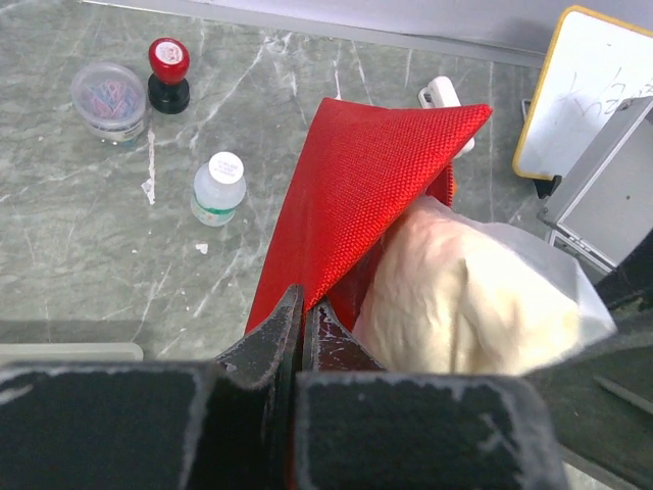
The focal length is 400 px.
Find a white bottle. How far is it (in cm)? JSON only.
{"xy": [218, 184], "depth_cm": 32.9}
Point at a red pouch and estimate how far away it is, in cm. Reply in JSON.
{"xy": [370, 158], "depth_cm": 13.4}
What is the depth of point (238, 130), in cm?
44.6
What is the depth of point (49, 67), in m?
0.388
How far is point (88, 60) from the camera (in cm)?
40.3
